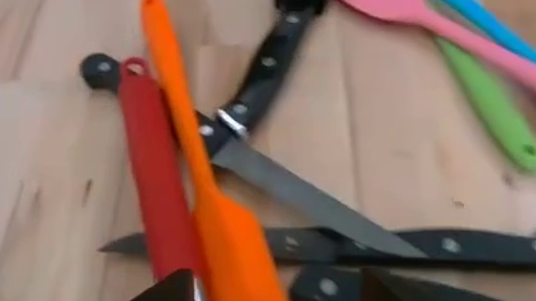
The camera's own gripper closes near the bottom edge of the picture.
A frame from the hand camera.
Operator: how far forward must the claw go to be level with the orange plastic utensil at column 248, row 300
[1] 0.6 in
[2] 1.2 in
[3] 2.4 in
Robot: [3] 2.4 in
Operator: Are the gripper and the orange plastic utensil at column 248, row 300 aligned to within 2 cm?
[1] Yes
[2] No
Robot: [2] No
